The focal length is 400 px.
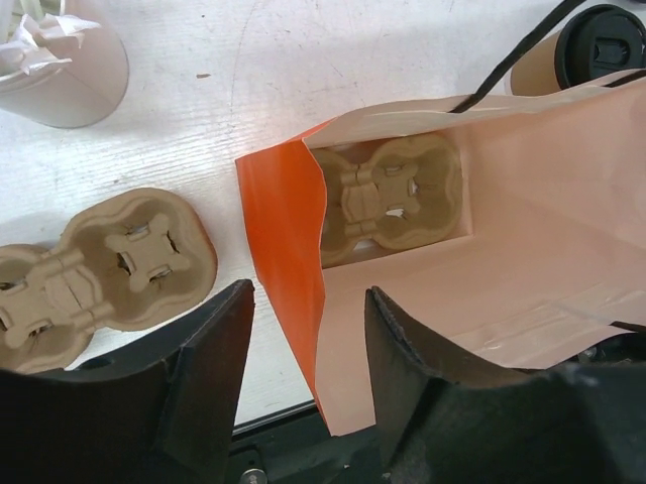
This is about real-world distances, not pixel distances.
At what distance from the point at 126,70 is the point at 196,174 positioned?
104 mm

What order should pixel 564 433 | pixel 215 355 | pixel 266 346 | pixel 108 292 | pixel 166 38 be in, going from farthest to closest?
pixel 266 346, pixel 166 38, pixel 108 292, pixel 215 355, pixel 564 433

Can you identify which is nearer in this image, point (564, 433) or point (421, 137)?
point (564, 433)

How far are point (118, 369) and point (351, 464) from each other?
45.9 cm

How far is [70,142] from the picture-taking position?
340mm

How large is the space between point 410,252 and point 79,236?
0.933 ft

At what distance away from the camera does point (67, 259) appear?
30.1 centimetres

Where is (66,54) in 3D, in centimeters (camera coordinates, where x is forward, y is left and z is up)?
(21.8, 14.2, 10.7)

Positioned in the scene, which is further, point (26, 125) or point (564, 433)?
point (26, 125)

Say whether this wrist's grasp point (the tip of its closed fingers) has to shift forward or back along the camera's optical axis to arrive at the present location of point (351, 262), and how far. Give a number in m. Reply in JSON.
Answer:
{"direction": "forward", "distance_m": 0.230}

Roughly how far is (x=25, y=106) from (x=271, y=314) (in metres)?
0.263

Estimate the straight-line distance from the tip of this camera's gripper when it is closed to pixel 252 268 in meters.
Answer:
0.253

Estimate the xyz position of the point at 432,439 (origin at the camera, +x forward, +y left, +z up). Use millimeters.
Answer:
(61, -17, -30)

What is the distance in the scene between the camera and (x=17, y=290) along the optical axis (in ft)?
0.996

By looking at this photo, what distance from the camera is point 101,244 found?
1.088 ft

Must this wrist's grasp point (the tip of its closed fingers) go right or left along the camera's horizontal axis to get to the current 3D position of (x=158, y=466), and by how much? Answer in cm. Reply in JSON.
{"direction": "left", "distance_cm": 2.4}

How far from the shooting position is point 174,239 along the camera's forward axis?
1.132 feet

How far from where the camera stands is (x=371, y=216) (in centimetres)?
37.0

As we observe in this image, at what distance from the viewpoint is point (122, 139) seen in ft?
1.149

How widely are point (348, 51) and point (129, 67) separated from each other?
8.00 inches

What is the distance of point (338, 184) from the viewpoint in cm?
36.3

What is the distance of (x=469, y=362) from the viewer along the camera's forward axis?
7.7 cm

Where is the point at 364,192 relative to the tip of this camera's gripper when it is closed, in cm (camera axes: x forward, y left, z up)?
(21.3, -4.5, 6.7)

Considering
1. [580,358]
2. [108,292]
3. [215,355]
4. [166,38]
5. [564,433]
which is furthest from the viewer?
[580,358]

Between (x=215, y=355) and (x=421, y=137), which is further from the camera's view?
(x=421, y=137)

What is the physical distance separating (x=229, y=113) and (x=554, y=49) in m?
0.301

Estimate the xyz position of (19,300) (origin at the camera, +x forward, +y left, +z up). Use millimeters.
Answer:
(304, 234, -42)
